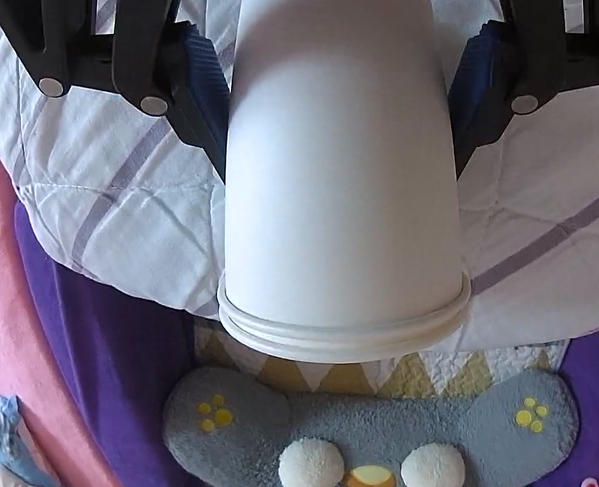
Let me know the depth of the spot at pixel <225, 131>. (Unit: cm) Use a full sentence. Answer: The distance from the camera to the spot at pixel <225, 131> comes out to 9.5 centimeters.
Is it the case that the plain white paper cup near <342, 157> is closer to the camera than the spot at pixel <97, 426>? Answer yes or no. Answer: yes
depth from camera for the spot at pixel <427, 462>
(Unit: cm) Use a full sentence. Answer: The depth of the spot at pixel <427, 462> is 44.1 centimeters.
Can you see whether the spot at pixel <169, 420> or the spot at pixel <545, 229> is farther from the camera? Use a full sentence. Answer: Between the spot at pixel <169, 420> and the spot at pixel <545, 229>, the greater distance from the camera belongs to the spot at pixel <169, 420>.
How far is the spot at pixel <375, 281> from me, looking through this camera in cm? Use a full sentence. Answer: The spot at pixel <375, 281> has a depth from the camera of 7.3 centimeters.
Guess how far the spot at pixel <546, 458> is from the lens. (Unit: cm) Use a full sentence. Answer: The depth of the spot at pixel <546, 458> is 38.7 centimeters.
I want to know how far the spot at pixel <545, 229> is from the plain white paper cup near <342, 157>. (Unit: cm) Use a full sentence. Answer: A string stretched from the spot at pixel <545, 229> to the plain white paper cup near <342, 157> would measure 10.1 centimeters.
